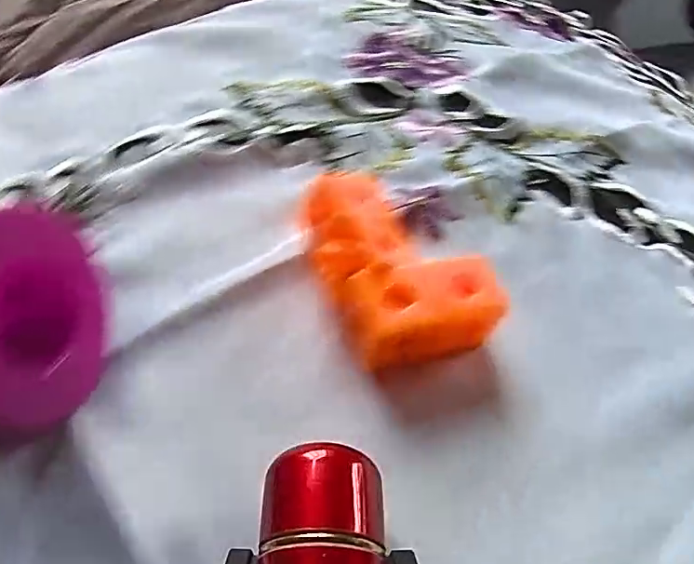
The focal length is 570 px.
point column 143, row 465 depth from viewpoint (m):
0.13
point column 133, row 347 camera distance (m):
0.15
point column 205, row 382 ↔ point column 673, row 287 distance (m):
0.17
